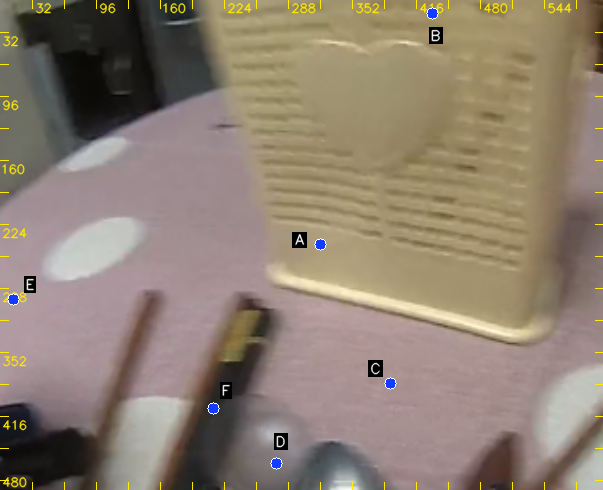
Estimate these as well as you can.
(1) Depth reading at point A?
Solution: about 24.4cm
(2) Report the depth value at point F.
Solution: about 19.7cm
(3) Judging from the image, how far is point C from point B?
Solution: about 13.7cm
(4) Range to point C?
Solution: about 20.2cm
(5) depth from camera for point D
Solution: about 17.2cm
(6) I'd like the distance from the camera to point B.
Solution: about 15.4cm
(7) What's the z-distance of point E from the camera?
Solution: about 31.1cm
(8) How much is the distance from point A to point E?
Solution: about 21.0cm
